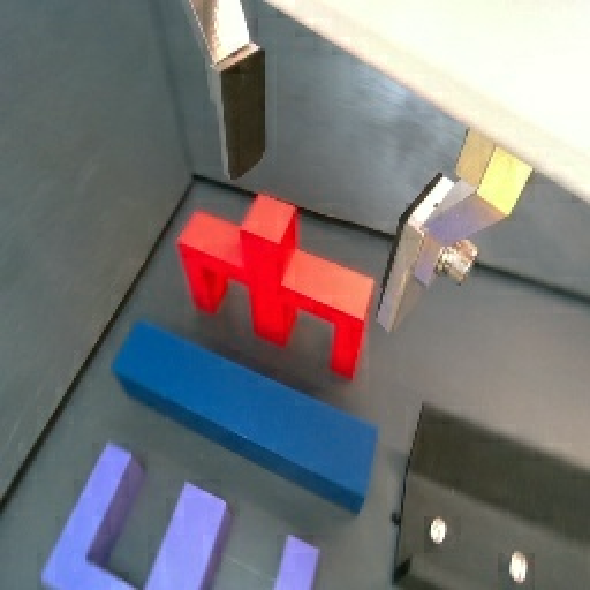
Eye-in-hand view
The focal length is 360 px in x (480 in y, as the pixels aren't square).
**Question:** how far apart point (432, 436) and point (482, 47)
[A] 15.6 in
[B] 9.1 in
**Answer:** B

**Question:** Is point (266, 33) less than 6.5 in away from where the picture was taken?
[A] Yes
[B] No
**Answer:** B

**Question:** camera to point (33, 259) distance pls
[A] 3.6 in
[B] 20.7 in
[C] 6.5 in
[D] 11.6 in
**Answer:** D

**Question:** How far away from the viewer does point (450, 291) sit?
[A] 8.4 in
[B] 13.6 in
[C] 35.9 in
[D] 22.1 in
**Answer:** B

**Question:** In this image, is point (42, 63) over 6 in away from the camera?
[A] No
[B] Yes
**Answer:** B

**Question:** Does point (482, 47) appear closer to the camera than point (432, 436) in this picture?
[A] Yes
[B] No
**Answer:** A

**Question:** Is point (305, 372) at less than 20 in from the camera?
[A] No
[B] Yes
**Answer:** B

